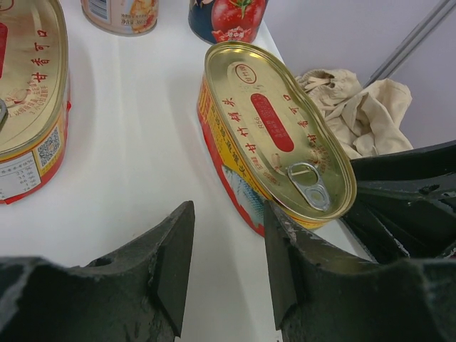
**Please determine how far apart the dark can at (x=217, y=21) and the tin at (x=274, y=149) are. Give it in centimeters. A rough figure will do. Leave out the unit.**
15

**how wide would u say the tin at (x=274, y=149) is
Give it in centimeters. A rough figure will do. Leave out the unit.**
8

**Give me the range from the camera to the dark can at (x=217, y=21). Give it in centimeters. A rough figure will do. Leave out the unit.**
25

